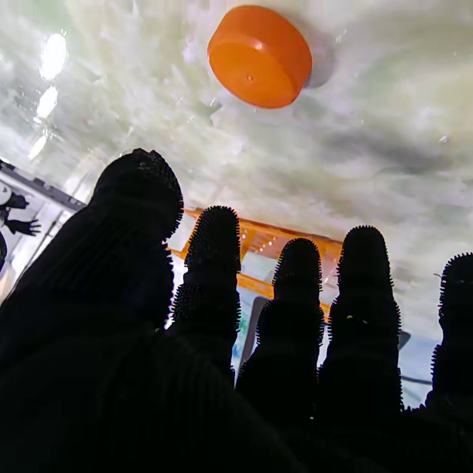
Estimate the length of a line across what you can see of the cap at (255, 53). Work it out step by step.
Actual span ≈ 3.4 cm
Opposite edges: (216, 29), (305, 84)
Span in pixels = √((305 - 216)² + (84 - 29)²) = 105 px
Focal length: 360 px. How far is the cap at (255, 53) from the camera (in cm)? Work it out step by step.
Distance = focal length · actual span / span in pixels = 360 · 3.4 / 105 = 11.7 cm
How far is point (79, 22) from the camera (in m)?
0.163
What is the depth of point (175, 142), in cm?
24.7
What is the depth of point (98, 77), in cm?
20.7
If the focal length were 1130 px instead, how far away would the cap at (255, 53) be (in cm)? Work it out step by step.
Distance = focal length · actual span / span in pixels = 1130 · 3.4 / 105 = 36.6 cm
